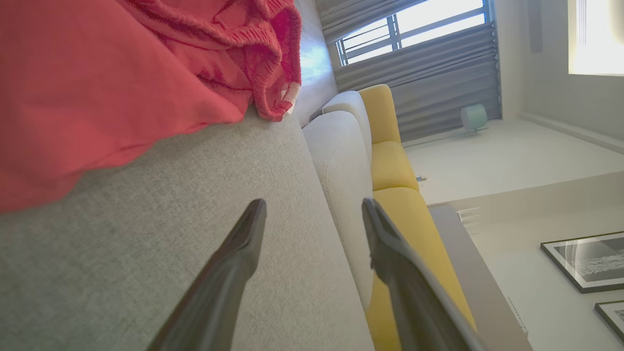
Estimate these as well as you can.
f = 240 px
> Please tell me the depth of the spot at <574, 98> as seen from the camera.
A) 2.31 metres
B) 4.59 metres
A
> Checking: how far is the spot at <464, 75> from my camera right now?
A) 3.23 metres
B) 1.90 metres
A
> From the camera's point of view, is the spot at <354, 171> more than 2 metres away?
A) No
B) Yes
A
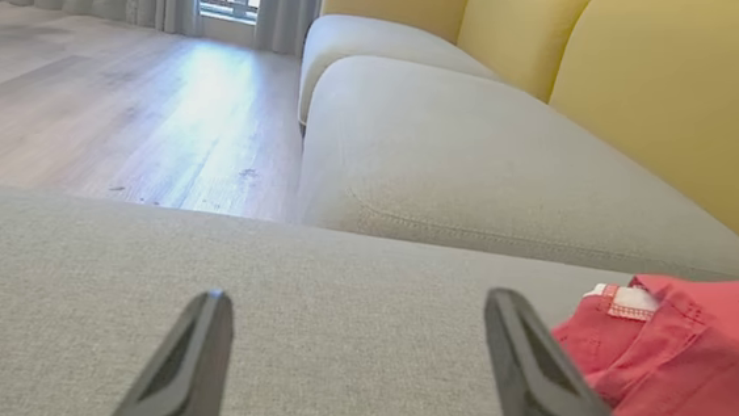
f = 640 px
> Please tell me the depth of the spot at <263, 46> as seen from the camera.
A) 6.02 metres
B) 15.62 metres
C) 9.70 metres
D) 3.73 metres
D
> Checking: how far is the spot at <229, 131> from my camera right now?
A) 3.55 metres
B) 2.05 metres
B
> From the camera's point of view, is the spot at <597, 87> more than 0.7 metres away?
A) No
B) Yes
B
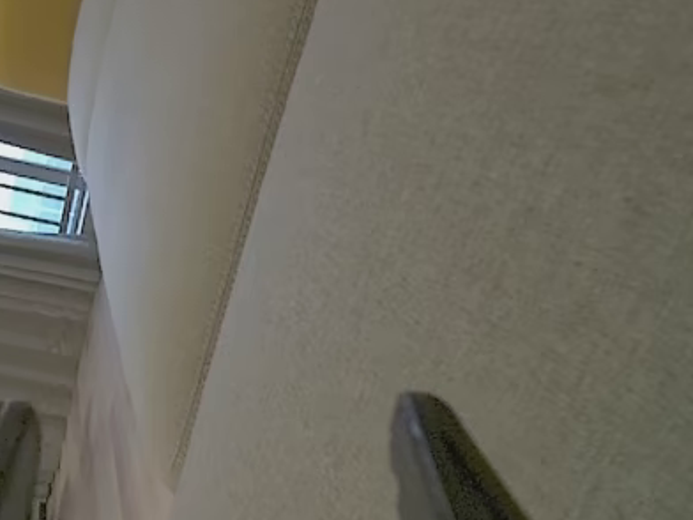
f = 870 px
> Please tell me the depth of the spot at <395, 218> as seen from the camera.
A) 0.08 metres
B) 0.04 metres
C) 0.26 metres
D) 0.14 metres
C
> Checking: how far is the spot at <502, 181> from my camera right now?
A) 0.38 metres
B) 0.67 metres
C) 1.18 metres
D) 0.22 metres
D
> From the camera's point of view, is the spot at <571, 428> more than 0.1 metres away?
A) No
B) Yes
B
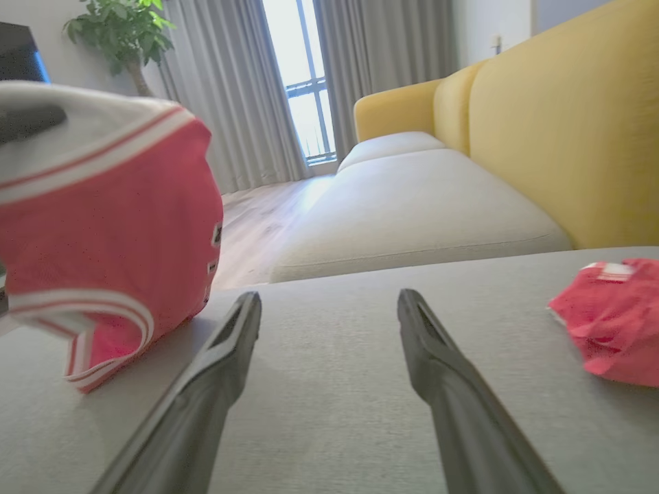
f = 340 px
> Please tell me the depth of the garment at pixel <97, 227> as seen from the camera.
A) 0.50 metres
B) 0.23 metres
B
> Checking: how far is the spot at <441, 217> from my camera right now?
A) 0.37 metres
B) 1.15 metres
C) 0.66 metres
C
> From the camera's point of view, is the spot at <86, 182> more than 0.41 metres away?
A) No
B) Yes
A
